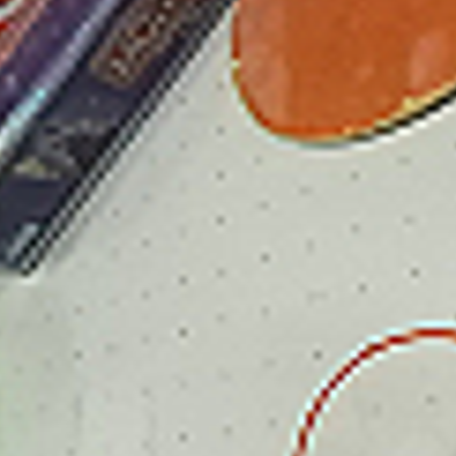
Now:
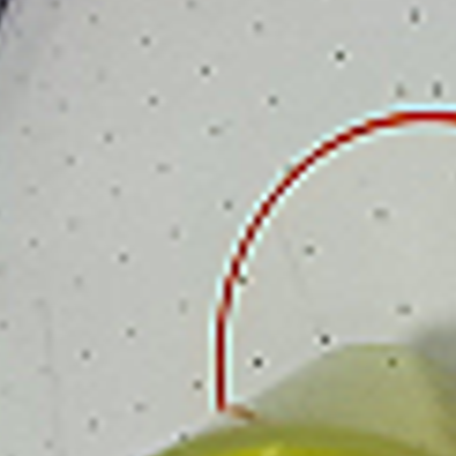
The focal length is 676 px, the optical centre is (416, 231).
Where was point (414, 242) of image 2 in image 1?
[454, 428]
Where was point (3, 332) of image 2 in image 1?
[109, 402]
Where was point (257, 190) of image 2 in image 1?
[342, 352]
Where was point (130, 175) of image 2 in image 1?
[237, 308]
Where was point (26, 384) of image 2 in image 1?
[126, 449]
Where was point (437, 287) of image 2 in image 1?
out of view
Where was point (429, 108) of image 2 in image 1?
out of view
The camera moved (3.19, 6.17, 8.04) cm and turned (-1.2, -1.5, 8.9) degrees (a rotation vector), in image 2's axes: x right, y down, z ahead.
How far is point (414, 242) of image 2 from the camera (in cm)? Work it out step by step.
Same point in image 1: (454, 428)
Lens distortion: small
Corrected for the turn = (454, 428) rotated by (1.2, 1.5, -8.9) degrees = (500, 404)
Parallax in y = 404 - 242 = 162 px
Pixels from centre = 404 - 231 = 173 px
Depth = (focal length × move down - pixels from centre × move ahead) / parallax = (676 × 6.17 - 173 × 8.04) / 162 = (4170.92 - 1390.92) / 162 = 2780 / 162 = 17.2 cm
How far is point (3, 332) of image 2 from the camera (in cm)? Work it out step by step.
Same point in image 1: (109, 402)
Lens distortion: small
Corrected for the turn = (109, 402) rotated by (1.2, 1.5, -8.9) degrees = (160, 429)
Parallax in x = 160 - 3 = 157 px
Pixels from centre = 160 - 416 = -256 px
Depth = (focal length × move right - pixels from centre × move ahead) / parallax = (676 × 3.19 - (-256) × 8.04) / 157 = (2156.44 - (-2058.24)) / 157 = 4214.68 / 157 = 26.8 cm
